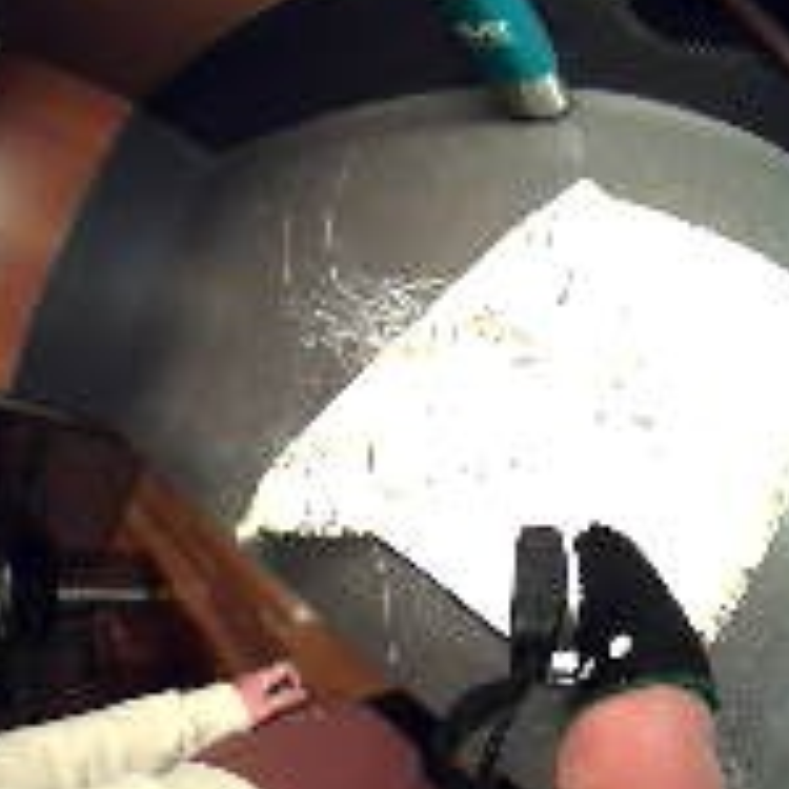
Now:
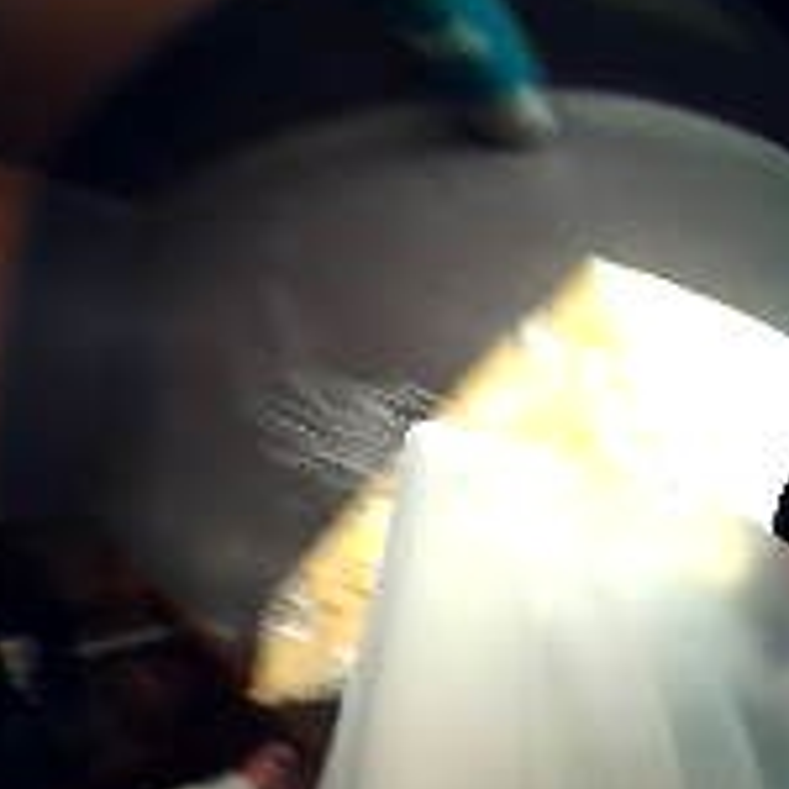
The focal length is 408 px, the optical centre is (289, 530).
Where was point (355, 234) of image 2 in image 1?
[402, 174]
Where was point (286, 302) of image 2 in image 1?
[335, 222]
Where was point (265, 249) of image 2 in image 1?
[325, 185]
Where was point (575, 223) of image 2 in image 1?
[577, 172]
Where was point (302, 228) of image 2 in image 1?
[359, 171]
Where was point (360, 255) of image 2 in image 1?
[403, 189]
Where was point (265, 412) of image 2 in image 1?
[299, 307]
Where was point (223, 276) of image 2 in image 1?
[284, 205]
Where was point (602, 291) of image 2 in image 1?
[586, 200]
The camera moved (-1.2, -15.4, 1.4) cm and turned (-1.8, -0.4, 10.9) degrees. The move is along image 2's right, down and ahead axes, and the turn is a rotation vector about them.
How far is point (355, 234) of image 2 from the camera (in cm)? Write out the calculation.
Match in image 1: (402, 174)
Lens distortion: too large to triangulate
Depth by eye ≈ 33.3 cm
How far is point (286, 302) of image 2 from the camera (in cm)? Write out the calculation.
Match in image 1: (335, 222)
Lens distortion: too large to triangulate
Depth by eye ≈ 39.6 cm
